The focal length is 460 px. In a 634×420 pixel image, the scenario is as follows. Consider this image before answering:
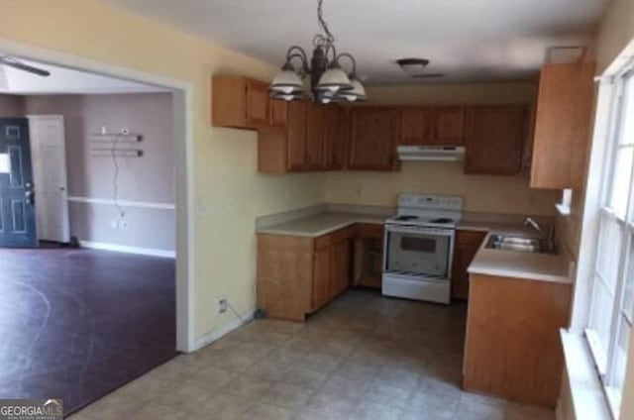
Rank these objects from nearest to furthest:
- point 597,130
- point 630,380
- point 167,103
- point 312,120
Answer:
1. point 630,380
2. point 597,130
3. point 312,120
4. point 167,103

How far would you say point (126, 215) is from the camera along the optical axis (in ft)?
23.2

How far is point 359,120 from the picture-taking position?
565 cm

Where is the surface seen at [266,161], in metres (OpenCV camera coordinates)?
(-0.48, -0.46, 4.46)

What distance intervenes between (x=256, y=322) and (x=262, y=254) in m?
0.66

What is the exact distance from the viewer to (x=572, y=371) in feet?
7.23

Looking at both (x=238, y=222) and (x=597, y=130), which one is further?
(x=238, y=222)

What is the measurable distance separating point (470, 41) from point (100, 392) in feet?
11.5

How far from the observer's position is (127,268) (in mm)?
6207

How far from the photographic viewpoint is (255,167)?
175 inches

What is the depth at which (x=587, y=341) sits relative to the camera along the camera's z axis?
8.31ft

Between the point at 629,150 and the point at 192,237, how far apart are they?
114 inches

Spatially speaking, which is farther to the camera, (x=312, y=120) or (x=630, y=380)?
(x=312, y=120)

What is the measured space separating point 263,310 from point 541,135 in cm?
297

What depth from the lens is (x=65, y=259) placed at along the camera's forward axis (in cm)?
662

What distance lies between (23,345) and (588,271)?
4.09m

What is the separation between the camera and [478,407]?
299cm

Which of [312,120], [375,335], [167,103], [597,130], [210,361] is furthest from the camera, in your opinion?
[167,103]

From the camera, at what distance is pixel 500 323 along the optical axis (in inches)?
122

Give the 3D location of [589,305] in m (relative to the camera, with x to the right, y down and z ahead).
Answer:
(1.55, 0.54, 2.63)

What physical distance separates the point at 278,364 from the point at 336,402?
0.67 metres

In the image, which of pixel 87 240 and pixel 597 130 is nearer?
pixel 597 130

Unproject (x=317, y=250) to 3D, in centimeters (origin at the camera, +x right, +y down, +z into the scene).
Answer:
(0, 39, 450)
